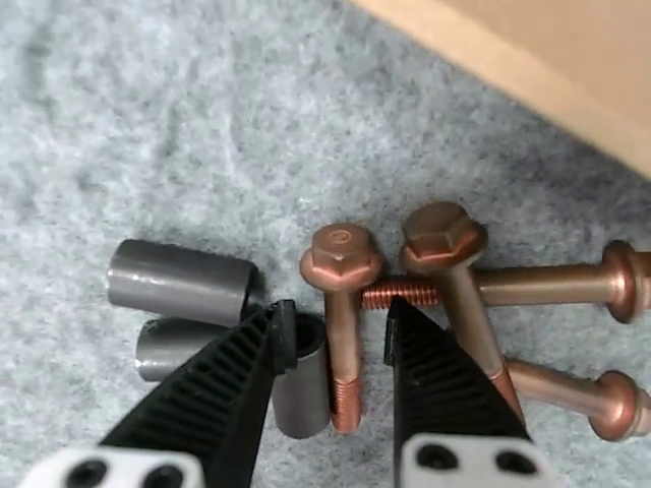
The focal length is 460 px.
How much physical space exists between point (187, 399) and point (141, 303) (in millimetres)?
39

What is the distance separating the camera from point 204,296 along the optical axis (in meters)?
0.120

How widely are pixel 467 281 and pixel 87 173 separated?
95 mm

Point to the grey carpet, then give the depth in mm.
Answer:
(154, 122), 102 mm

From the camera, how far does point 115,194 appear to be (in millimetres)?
112

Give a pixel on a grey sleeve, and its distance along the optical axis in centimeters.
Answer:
[300,390], 13.2 centimeters

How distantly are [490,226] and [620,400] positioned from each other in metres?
0.060

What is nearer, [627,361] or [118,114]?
[118,114]

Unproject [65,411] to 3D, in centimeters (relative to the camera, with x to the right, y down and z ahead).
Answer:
(-8.2, 5.7, 15.4)

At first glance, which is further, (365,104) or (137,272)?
(137,272)

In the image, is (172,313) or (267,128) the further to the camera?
(172,313)

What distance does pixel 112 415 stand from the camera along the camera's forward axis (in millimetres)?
155

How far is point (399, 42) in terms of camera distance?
0.300 feet

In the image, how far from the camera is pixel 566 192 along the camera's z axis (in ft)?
0.349

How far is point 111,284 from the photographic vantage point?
120mm

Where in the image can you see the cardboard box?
(570,61)

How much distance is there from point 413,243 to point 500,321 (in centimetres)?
3.8

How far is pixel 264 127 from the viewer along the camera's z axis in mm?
101

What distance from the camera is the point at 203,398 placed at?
0.093 meters

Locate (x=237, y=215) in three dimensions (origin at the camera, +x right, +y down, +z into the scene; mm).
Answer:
(-18, -6, 113)
